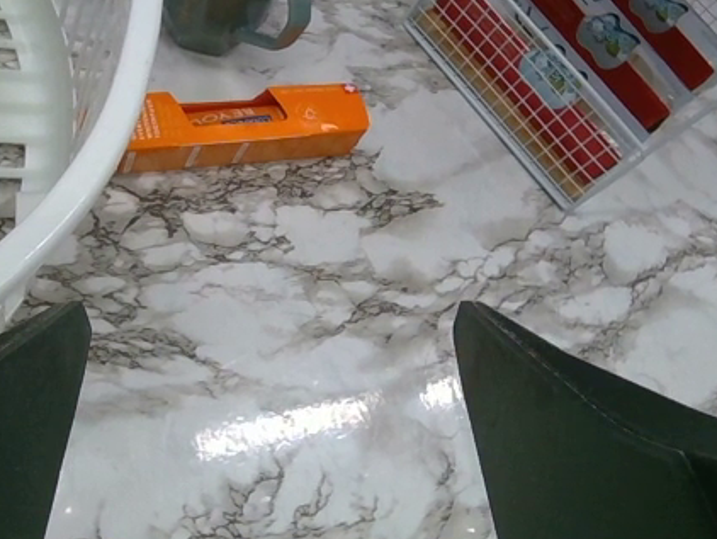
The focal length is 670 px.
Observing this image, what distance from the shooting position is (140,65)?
219 mm

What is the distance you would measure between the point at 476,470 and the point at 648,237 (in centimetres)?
26.3

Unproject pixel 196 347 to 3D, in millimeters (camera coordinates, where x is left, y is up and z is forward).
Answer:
(88, -42, 356)

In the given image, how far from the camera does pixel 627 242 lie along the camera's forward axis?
1.772 feet

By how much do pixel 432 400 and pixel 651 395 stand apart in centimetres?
31.6

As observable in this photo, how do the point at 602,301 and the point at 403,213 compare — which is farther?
the point at 602,301

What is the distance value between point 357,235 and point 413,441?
13.0cm

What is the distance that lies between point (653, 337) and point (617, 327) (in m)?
0.03

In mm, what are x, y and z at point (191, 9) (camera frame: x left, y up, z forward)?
(101, 158, 387)

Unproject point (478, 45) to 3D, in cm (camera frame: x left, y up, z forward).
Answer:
(-9.1, 17.2, 51.1)

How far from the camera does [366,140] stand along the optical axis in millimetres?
465

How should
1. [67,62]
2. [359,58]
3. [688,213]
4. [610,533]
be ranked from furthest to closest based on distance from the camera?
1. [688,213]
2. [359,58]
3. [67,62]
4. [610,533]

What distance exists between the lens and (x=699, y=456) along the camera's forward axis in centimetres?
6.8

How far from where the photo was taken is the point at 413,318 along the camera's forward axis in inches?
16.69

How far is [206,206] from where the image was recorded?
1.284 feet

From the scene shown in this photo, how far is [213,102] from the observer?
0.40 metres

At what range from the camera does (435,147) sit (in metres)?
0.49

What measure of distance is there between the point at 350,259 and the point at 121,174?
14.9 centimetres

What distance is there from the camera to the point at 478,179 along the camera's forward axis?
0.50m

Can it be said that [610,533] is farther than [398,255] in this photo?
No

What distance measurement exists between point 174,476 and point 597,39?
1.526ft

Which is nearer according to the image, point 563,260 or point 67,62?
point 67,62

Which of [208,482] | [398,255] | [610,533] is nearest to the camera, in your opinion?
[610,533]
